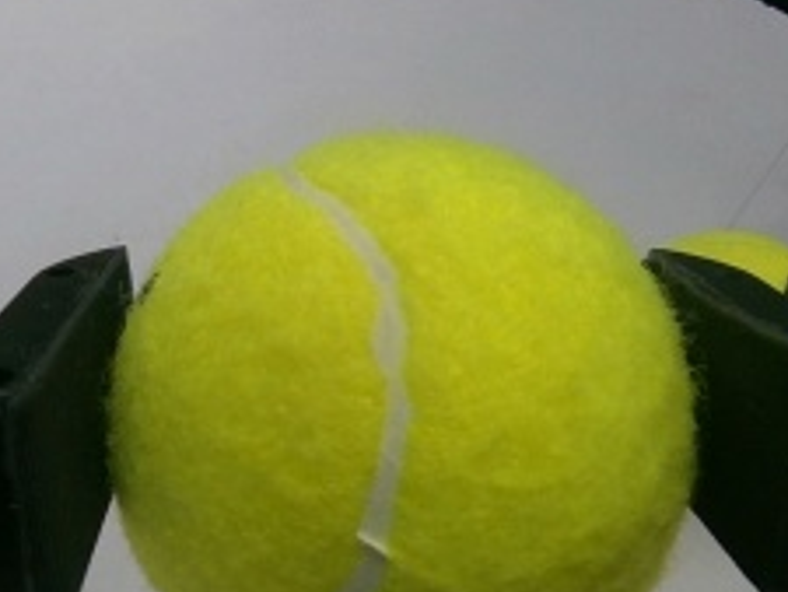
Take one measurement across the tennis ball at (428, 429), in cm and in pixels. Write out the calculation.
Real size ≈ 6.6 cm
Edge pixels: (113, 429), (691, 429)
Size in the image = 691 − 113 = 578 px
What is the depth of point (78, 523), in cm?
8.9
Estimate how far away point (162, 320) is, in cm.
8.6
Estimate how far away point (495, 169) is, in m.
0.086
